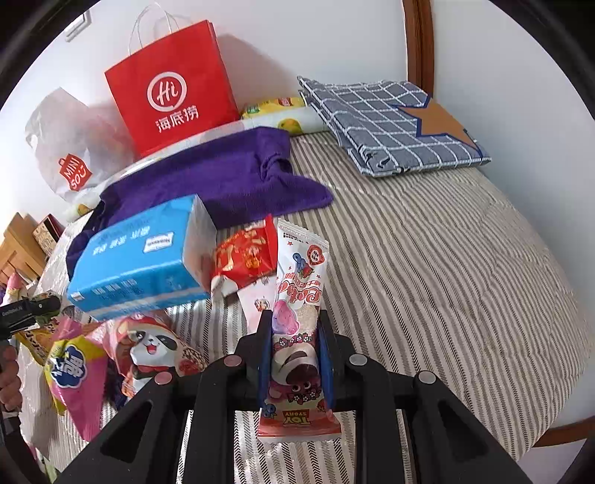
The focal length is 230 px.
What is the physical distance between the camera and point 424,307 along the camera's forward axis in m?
0.152

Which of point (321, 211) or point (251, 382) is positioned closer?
point (251, 382)

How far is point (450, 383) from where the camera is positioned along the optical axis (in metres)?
0.112

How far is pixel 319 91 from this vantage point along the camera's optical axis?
313 millimetres

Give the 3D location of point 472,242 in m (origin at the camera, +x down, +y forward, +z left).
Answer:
(-0.017, 0.181, -0.183)

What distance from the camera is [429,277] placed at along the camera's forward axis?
0.166 meters

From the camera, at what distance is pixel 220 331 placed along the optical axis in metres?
0.165

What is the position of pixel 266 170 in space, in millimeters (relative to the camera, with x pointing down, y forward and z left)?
(-97, 238, 30)

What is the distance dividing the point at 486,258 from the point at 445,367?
123mm

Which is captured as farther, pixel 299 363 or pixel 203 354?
pixel 203 354

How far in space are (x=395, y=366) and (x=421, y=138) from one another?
1.050 ft

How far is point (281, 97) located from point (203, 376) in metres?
0.569

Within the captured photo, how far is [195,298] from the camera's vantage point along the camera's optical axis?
0.178 meters

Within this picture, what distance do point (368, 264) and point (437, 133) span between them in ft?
0.977

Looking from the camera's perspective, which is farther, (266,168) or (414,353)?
(266,168)

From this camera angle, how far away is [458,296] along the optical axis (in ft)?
0.494

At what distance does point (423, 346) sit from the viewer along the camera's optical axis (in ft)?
0.439

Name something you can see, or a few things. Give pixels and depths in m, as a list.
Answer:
- checked folded cloth (390, 123): 0.304 m
- blue tissue pack (137, 256): 0.149 m
- red paper bag (170, 86): 0.290 m
- panda packet (152, 350): 0.111 m
- red packet (245, 256): 0.159 m
